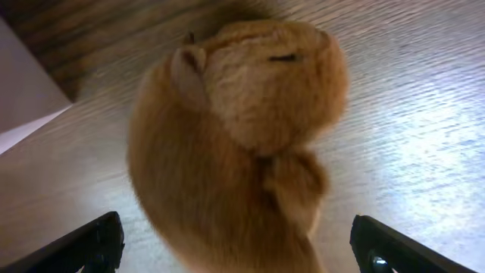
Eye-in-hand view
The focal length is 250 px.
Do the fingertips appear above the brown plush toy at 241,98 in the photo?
no
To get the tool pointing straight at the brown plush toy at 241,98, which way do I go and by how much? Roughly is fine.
right: 0 cm, then up: 5 cm
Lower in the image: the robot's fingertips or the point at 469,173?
the robot's fingertips
